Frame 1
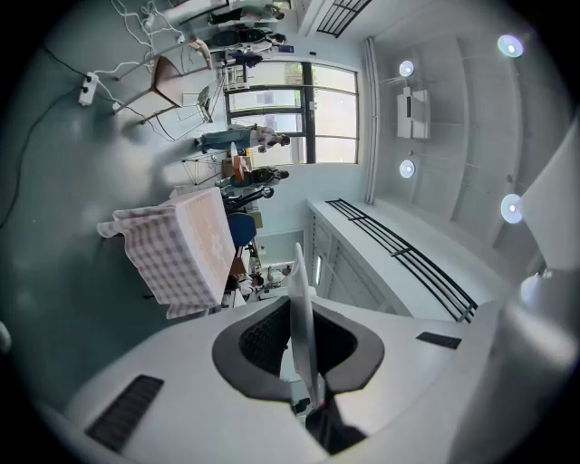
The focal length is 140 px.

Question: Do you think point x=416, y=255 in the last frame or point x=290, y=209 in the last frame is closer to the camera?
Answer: Point x=416, y=255 in the last frame.

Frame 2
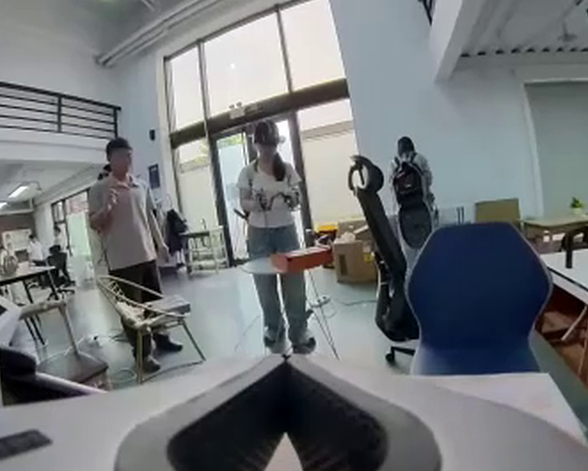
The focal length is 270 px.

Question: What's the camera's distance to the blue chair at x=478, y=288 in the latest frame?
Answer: 0.74 m.

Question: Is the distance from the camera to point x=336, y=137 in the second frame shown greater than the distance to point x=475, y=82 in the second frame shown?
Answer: Yes.

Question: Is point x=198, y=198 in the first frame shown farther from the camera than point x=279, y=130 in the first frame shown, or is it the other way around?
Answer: Point x=279, y=130 in the first frame shown.

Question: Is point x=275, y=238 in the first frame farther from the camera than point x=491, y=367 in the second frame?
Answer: Yes.

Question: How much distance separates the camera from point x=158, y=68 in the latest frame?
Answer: 4.30 m.

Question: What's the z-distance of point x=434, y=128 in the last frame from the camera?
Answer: 3.00 m.

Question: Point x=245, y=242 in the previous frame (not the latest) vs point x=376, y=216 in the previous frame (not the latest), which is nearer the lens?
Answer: Point x=245, y=242 in the previous frame (not the latest).

